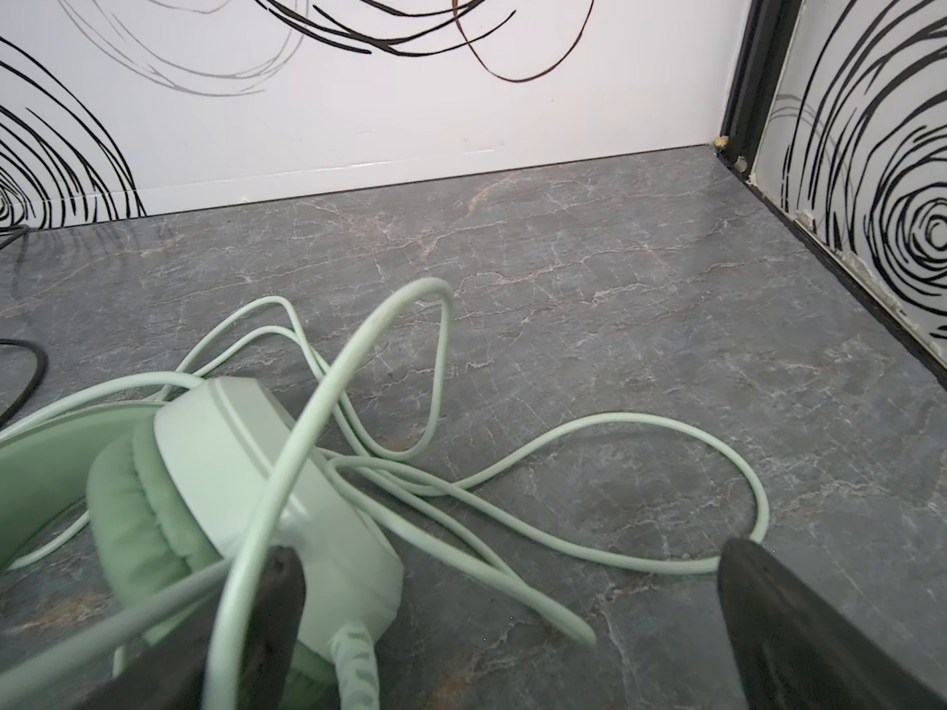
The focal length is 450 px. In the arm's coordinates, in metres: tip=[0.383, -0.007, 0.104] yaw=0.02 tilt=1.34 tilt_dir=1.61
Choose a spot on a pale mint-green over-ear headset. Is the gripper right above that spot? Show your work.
Pale mint-green over-ear headset: at (202, 479)
Where the gripper would land: (526, 685)
Error right in the picture ≈ -0.077 m
Error up in the picture ≈ 0.021 m
Picture right, in the arm's axes = (cos(yaw), sin(yaw)) = (cos(0.02), sin(0.02)) = (1.000, 0.020)
Picture up, in the arm's axes = (-sin(yaw), cos(yaw)) = (-0.020, 1.000)
Move = error right * picture right + error up * picture up = -0.077 * (1.000, 0.020) + 0.021 * (-0.020, 1.000) = (-0.077, 0.019) m
New position = tip + move = (0.383, -0.007) + (-0.077, 0.019) = (0.306, 0.012) m
Length of the move = sqrt((-0.077)^2 + 0.019^2) = 0.079 m
Lined up (within 0.02 m)? 0.079 >= 0.02, so no
